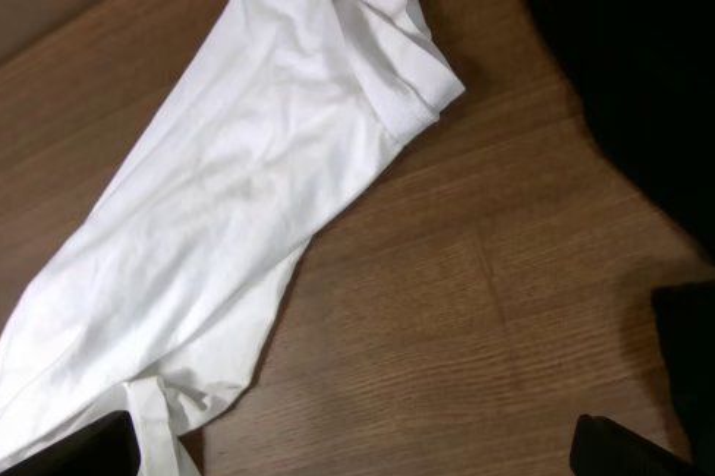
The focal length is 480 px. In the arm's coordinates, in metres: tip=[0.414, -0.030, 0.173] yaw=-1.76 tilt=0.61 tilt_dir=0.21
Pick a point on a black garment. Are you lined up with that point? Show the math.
Black garment: at (702, 79)
Going straight down, the gripper lands at: (451, 363)
Offset right in the picture: about 0.133 m
Offset up in the picture: about 0.149 m
Picture right, in the arm's axes = (cos(yaw), sin(yaw)) = (cos(-1.76), sin(-1.76)) = (-0.188, -0.982)
Picture up, in the arm's axes = (-sin(yaw), cos(yaw)) = (0.982, -0.188)
Move = offset right * picture right + offset up * picture up = 0.133 * (-0.188, -0.982) + 0.149 * (0.982, -0.188) = (0.121, -0.159) m
New position = tip + move = (0.414, -0.030) + (0.121, -0.159) = (0.535, -0.189) m
Distance to move = sqrt(0.121^2 + (-0.159)^2) = 0.200 m
Lined up (within 0.02 m)? 0.200 >= 0.02, so no
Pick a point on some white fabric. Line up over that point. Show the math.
White fabric: at (318, 81)
Going straight down, the gripper lands at: (451, 363)
Offset right in the picture: about -0.078 m
Offset up in the picture: about 0.174 m
Picture right, in the arm's axes = (cos(yaw), sin(yaw)) = (cos(-1.76), sin(-1.76)) = (-0.188, -0.982)
Picture up, in the arm's axes = (-sin(yaw), cos(yaw)) = (0.982, -0.188)
Move = offset right * picture right + offset up * picture up = -0.078 * (-0.188, -0.982) + 0.174 * (0.982, -0.188) = (0.186, 0.044) m
New position = tip + move = (0.414, -0.030) + (0.186, 0.044) = (0.600, 0.014) m
Distance to move = sqrt(0.186^2 + 0.044^2) = 0.191 m
Lined up before moving (within 0.02 m)? 0.191 >= 0.02, so no
